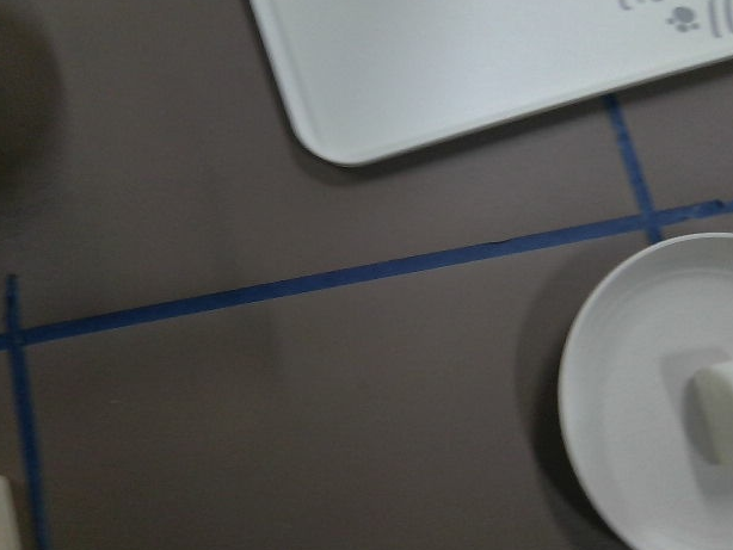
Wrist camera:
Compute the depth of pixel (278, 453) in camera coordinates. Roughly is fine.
about 34 cm
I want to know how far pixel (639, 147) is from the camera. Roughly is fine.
about 37 cm
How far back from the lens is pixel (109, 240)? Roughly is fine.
about 36 cm
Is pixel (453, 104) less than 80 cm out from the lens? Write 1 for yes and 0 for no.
1
